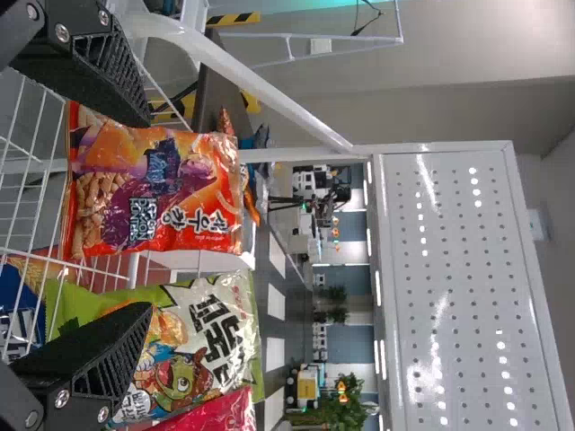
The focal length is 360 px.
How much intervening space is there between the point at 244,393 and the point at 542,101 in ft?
7.410

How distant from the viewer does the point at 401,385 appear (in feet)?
1.356

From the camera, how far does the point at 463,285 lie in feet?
1.444

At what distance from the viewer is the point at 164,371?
1.252ft

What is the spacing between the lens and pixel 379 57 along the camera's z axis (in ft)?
6.477

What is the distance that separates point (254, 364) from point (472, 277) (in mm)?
298

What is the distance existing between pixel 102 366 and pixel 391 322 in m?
0.390

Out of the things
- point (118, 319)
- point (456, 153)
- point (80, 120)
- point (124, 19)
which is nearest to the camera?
point (118, 319)

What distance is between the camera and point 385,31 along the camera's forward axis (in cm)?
195.4

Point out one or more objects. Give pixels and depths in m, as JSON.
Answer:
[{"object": "orange bag", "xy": [157, 193], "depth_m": 0.419}, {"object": "green bag", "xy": [216, 331], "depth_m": 0.426}]

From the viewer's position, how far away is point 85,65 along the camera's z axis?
4.16 inches

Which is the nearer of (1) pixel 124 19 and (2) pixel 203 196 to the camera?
(1) pixel 124 19

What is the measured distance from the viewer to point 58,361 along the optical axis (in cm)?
9.6

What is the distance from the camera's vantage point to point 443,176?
1.589 feet

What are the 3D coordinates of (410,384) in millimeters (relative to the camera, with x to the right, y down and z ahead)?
(139, 202, 413)

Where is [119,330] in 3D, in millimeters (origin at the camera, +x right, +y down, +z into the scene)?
(-57, 39, 118)

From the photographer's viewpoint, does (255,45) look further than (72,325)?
Yes

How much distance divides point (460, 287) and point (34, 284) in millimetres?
481
